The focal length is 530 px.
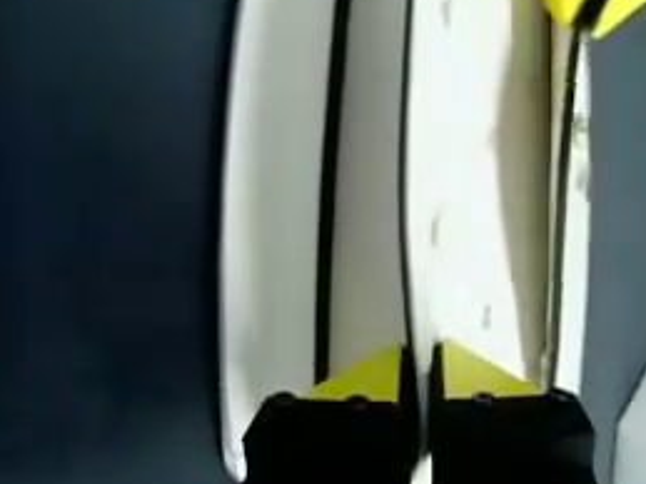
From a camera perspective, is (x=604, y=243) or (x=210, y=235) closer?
(x=210, y=235)

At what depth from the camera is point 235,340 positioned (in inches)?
5.33

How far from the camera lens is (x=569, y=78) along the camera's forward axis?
143mm

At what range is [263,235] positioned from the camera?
0.456ft

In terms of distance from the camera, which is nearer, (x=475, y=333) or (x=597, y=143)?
(x=475, y=333)

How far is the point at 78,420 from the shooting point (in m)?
0.11

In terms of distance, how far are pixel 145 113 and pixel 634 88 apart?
48.4cm

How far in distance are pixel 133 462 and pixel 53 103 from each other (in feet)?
0.28

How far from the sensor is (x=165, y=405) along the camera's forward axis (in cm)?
12.7

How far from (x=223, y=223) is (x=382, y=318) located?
4.6 cm

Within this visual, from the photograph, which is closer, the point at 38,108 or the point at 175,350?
the point at 38,108

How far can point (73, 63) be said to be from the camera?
10.5 centimetres

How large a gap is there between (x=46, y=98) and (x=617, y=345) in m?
0.44

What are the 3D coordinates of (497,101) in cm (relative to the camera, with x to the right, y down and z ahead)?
(4.6, -3.7, 13.2)

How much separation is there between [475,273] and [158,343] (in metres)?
0.08

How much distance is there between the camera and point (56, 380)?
107mm

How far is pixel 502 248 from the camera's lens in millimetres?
140

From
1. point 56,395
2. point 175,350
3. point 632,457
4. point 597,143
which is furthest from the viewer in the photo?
point 632,457

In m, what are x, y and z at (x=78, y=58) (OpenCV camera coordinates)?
(-0.057, -0.038, 0.106)

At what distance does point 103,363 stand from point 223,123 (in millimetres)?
68

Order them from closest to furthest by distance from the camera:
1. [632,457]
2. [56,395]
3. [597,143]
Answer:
[56,395] → [597,143] → [632,457]

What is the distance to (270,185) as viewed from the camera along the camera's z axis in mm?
139

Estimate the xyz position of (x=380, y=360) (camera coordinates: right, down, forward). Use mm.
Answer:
(11, 24, 107)
